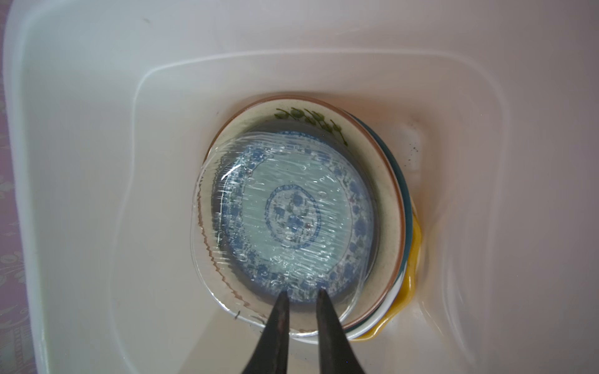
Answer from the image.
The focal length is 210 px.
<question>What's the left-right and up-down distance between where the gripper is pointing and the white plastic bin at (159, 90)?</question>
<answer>left by 92 mm and up by 76 mm</answer>
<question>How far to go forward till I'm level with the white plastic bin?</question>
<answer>89 mm</answer>
